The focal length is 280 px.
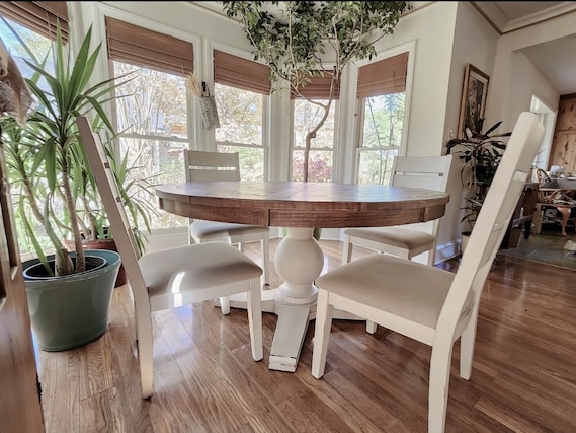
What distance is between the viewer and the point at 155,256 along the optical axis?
1.18 meters

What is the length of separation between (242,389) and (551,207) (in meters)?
4.54

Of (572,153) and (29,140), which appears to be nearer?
(29,140)

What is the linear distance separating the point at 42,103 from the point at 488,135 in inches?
109

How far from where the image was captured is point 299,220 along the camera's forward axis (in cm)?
82

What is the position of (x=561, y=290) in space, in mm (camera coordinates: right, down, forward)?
(1990, 538, 1980)

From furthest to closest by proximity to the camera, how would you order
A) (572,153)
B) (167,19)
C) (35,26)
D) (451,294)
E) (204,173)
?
(572,153), (204,173), (451,294), (35,26), (167,19)

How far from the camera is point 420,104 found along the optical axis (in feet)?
5.14

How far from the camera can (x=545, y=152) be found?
3.61 metres

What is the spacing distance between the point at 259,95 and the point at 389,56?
94cm

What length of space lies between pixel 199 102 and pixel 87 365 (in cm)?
167

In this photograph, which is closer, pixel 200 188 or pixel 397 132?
pixel 200 188

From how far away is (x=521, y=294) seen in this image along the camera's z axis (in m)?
1.91

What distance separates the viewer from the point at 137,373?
111cm

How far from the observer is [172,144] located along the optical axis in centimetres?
156

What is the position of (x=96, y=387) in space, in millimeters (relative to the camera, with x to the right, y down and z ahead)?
(-704, 630, 1032)

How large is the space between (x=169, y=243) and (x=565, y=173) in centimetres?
488

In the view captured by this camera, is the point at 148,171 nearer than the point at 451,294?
No

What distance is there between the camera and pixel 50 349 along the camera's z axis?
4.02ft

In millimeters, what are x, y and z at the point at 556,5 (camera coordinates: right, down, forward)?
(196, -154, 199)

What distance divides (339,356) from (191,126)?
6.06ft

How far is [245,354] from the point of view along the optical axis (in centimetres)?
123

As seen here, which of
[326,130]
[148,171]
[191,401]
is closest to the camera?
[191,401]
